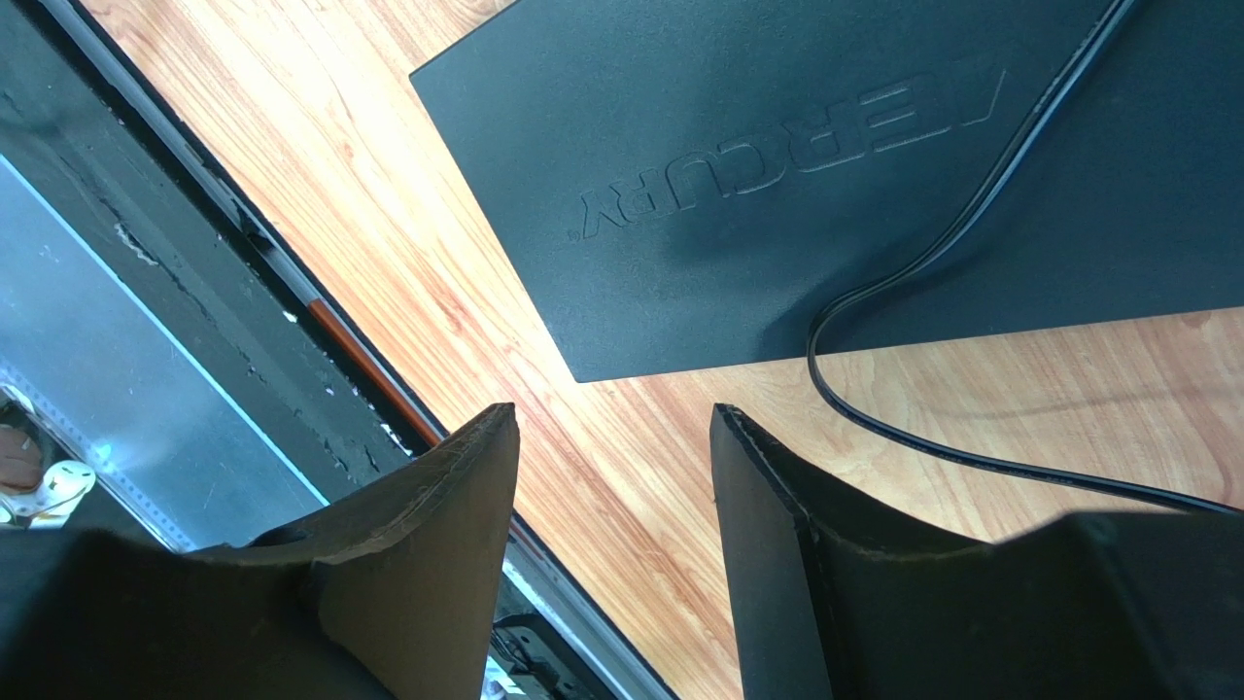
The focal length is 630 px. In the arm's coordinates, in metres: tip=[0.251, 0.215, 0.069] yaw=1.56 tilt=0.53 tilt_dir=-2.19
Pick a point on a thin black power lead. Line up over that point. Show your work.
Thin black power lead: at (1159, 497)
Going straight down, the gripper lands at: (662, 350)
Gap right in the image ≈ 0.125 m
Gap up in the image ≈ -0.021 m
Image right, in the arm's axes = (cos(yaw), sin(yaw)) = (cos(1.56), sin(1.56)) = (0.011, 1.000)
Image up, in the arm's axes = (-sin(yaw), cos(yaw)) = (-1.000, 0.011)
Move = gap right * image right + gap up * image up = 0.125 * (0.011, 1.000) + (-0.021) * (-1.000, 0.011) = (0.022, 0.125) m
Target = tip + move = (0.251, 0.215) + (0.022, 0.125) = (0.273, 0.340) m
Length of the move = sqrt(0.022^2 + 0.125^2) = 0.127 m
Lined up to begin with (within 0.02 m)? 0.127 >= 0.02, so no
